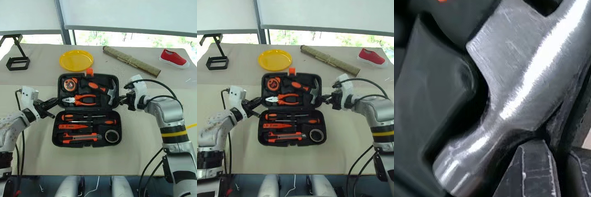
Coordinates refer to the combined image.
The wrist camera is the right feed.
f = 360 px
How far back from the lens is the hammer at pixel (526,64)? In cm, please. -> 8.5 cm
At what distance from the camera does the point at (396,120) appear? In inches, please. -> 4.1 in
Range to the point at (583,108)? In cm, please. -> 8.5 cm
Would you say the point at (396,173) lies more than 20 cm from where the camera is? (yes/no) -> no
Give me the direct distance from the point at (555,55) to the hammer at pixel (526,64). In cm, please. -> 0.7 cm
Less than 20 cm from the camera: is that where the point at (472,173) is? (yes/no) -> yes
